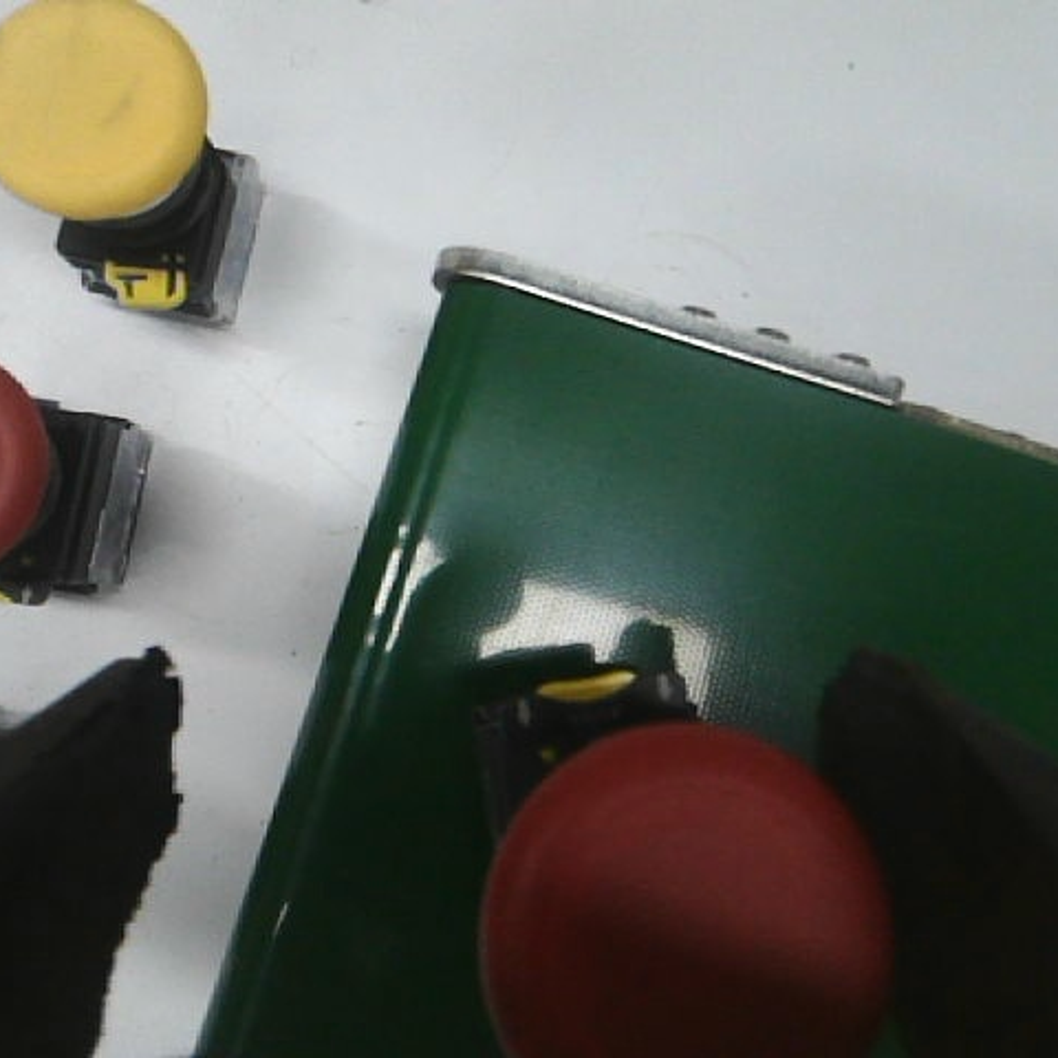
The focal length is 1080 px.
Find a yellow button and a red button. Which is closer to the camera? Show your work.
Yellow button: pixel (113, 133), depth ≈ 17.6 cm
Red button: pixel (684, 913), depth ≈ 9.1 cm
Compare the depths: 9.1 < 17.6
Closer: red button
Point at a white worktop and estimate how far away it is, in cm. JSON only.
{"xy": [728, 133], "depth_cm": 26.2}
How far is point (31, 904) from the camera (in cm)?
8.5
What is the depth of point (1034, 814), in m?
0.08
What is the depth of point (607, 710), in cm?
13.3
